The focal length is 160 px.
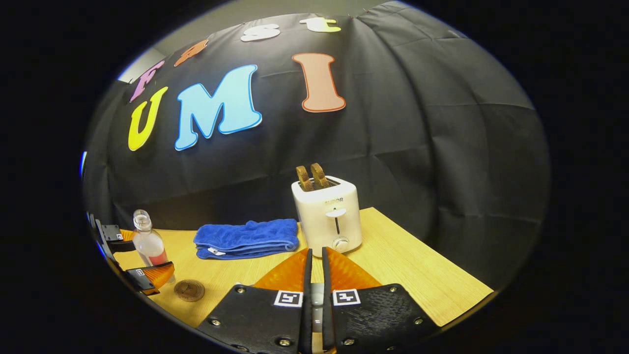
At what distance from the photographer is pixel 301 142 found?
0.495 meters

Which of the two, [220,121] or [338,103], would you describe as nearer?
[220,121]

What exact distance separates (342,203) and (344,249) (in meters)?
0.113

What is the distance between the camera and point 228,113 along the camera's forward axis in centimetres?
41.4

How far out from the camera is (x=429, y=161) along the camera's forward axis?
42.5 centimetres

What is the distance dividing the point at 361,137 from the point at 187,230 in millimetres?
827

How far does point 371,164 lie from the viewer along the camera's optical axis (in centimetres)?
54.8

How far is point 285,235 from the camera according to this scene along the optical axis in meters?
0.390

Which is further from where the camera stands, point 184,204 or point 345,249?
point 184,204

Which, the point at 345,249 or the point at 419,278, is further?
the point at 345,249

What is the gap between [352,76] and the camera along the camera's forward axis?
0.482 m

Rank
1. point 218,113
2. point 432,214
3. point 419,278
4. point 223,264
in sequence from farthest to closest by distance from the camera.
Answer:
point 432,214
point 218,113
point 223,264
point 419,278

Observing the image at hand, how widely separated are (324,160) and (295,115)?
198 mm

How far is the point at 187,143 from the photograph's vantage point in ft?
1.323

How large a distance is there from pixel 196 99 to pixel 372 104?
66.9 centimetres

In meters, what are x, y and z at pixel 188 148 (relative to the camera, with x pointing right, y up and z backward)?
(-0.443, 0.131, -0.409)

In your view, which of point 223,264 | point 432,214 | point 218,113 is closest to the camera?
point 223,264

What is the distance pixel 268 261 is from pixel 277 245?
0.052m

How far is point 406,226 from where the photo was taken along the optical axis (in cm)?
51.9

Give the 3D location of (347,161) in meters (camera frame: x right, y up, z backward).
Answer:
(0.114, 0.079, -0.536)

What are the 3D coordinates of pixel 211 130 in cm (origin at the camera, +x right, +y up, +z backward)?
(-34.4, 19.2, -41.4)

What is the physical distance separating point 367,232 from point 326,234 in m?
0.161

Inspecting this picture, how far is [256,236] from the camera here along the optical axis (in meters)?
0.396
